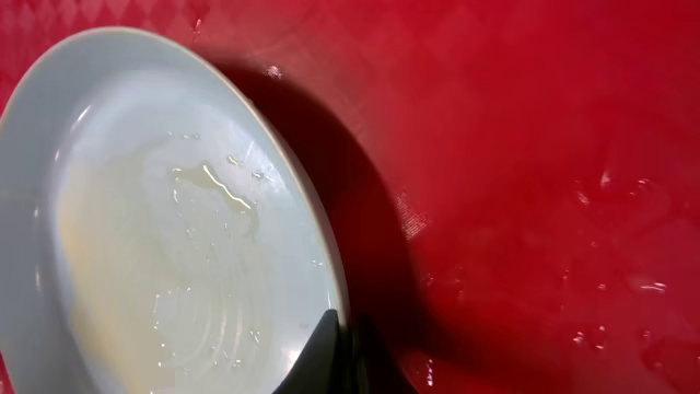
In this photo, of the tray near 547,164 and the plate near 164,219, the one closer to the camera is the tray.
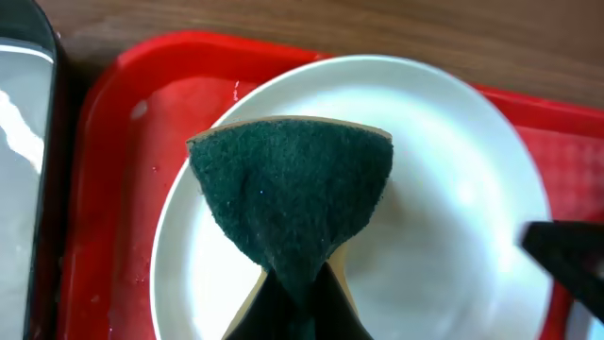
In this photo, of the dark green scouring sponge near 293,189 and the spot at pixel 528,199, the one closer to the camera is the dark green scouring sponge near 293,189.
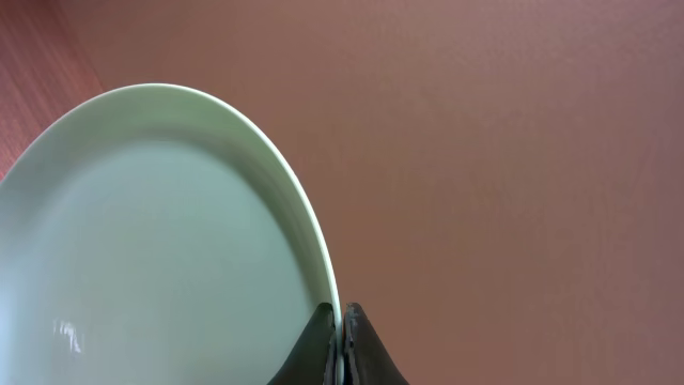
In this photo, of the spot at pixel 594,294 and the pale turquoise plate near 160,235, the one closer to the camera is the pale turquoise plate near 160,235.
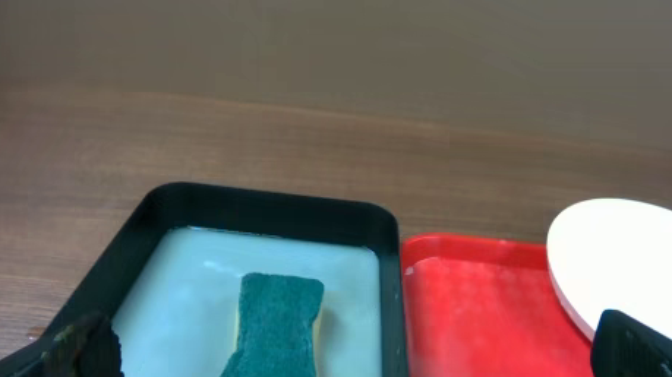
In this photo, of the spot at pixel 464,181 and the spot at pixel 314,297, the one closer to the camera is the spot at pixel 314,297.
